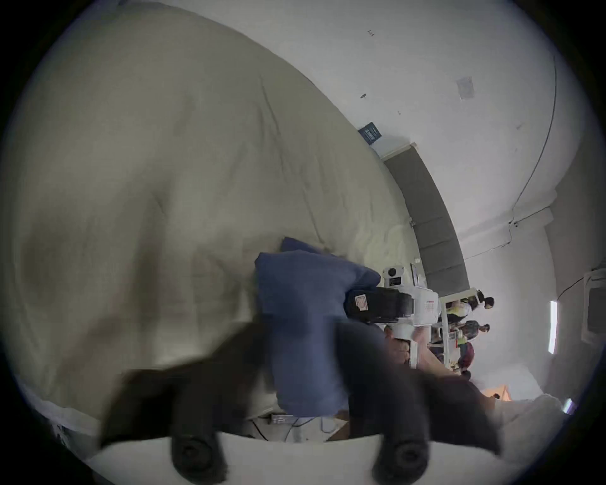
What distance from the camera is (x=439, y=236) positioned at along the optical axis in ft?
2.972

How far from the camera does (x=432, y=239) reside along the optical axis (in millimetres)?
933

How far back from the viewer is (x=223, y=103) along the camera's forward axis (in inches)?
6.54

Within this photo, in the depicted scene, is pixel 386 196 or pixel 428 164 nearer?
pixel 386 196

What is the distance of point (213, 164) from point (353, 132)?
734 millimetres

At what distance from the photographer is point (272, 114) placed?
0.237m

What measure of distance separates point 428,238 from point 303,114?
1.034 meters

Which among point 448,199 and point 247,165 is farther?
point 448,199

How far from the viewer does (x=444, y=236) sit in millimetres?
887

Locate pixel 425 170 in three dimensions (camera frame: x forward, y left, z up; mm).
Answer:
(1033, -885, 531)

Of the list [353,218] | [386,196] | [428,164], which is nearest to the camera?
[353,218]

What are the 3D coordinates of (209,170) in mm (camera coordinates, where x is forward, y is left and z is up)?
(135, 83, 64)

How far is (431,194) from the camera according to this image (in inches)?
38.73

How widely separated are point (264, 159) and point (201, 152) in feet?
0.256

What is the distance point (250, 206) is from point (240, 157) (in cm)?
6.0

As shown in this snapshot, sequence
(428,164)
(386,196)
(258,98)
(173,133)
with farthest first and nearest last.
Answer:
(428,164) → (386,196) → (258,98) → (173,133)

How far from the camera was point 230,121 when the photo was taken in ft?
0.550

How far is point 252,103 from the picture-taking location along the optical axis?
20.7 cm

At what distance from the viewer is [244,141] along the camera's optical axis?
0.176 m

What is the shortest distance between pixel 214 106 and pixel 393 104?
129.8 centimetres

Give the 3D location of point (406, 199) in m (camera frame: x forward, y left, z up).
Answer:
(1.096, -0.715, 0.303)

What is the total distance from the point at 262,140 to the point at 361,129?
1.249m

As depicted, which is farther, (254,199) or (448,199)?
(448,199)
